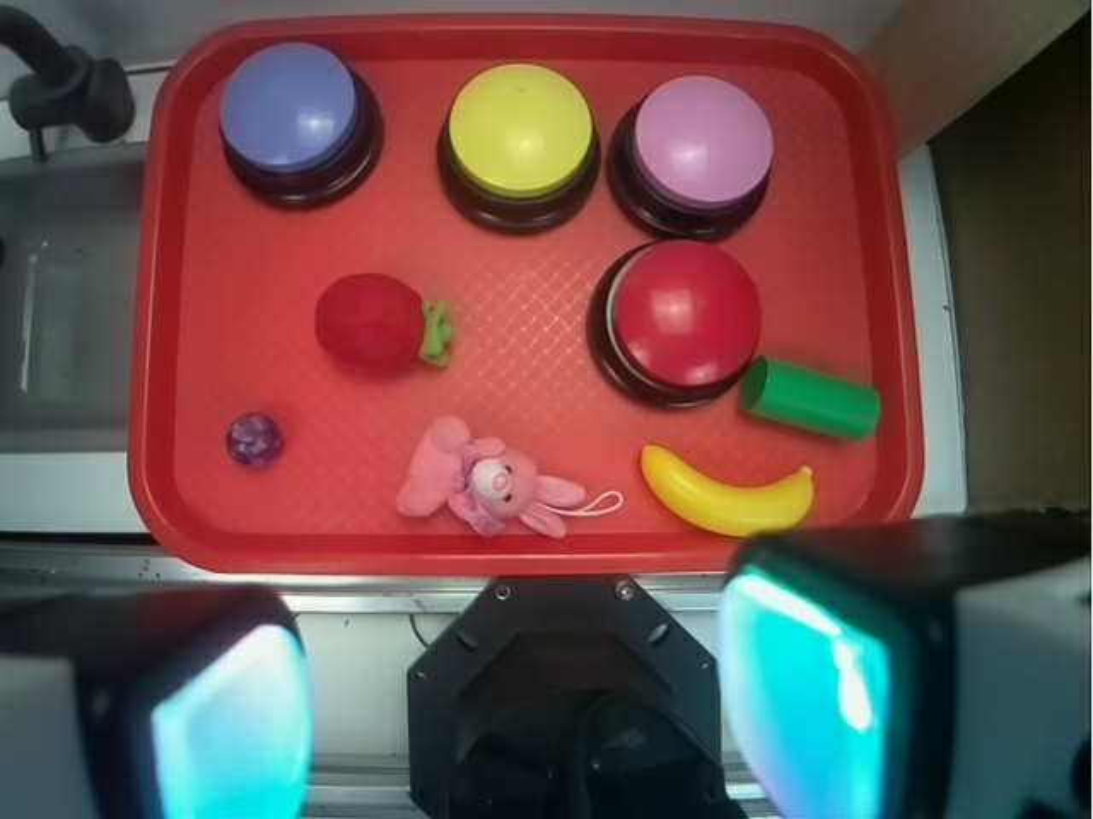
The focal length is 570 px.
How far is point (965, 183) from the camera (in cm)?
29.2
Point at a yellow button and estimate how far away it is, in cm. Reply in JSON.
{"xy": [520, 133], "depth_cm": 26.6}
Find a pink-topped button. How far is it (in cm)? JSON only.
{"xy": [702, 144], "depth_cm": 26.6}
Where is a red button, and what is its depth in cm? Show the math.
Position in the image: (683, 314)
Edges: (610, 314), (760, 314)
Apparent size = 760 - 610 = 150 px
Real size ≈ 7.0 cm
Depth = focal length · real size / apparent size = 570 · 7.0 / 150 = 26.6 cm
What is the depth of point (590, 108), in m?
0.283
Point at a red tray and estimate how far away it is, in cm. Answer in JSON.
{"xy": [188, 495], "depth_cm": 27.7}
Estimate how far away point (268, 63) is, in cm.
26.8
